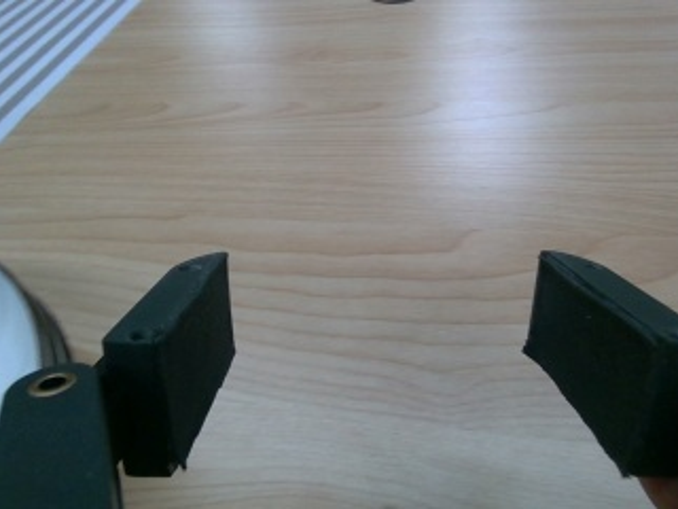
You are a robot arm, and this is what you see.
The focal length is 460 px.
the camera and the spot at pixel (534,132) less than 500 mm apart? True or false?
True.
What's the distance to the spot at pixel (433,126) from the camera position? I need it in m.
Approximately 0.245 m.
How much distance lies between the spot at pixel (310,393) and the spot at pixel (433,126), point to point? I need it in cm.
About 15.8 cm.
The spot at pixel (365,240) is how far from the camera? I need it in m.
Around 0.198 m.
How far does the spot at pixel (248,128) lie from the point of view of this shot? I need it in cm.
Maybe 26.1 cm.
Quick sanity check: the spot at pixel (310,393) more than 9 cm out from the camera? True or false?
True.
